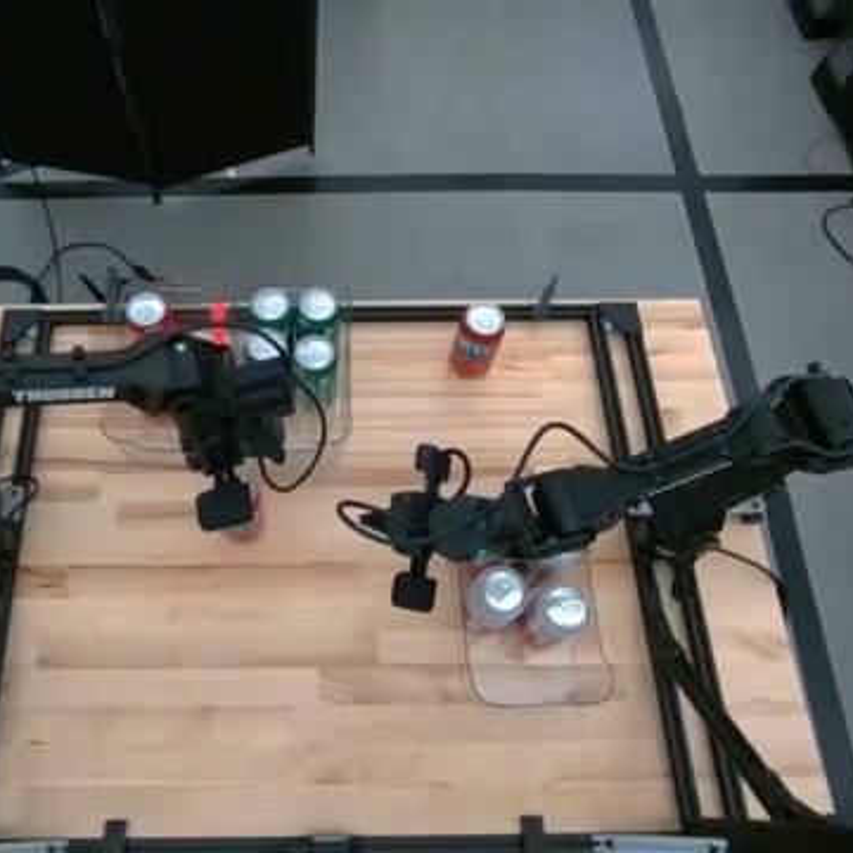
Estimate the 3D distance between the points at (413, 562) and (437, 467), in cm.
10.9
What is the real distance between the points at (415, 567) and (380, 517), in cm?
7.4
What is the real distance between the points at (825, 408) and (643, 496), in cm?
17.6
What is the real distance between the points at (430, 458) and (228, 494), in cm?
22.8
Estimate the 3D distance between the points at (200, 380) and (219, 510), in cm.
17.3
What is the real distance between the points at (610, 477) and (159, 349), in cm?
45.0
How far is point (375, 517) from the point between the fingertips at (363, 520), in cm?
2.5
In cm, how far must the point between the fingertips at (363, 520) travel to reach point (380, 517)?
3.3
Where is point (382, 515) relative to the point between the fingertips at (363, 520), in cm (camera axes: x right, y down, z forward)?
2.0, -0.9, -2.8
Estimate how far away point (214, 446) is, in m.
0.828
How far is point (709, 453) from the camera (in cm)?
68.1
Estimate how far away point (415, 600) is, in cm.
81.3
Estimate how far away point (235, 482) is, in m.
0.862
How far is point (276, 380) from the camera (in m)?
0.779
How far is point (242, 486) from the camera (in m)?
0.845
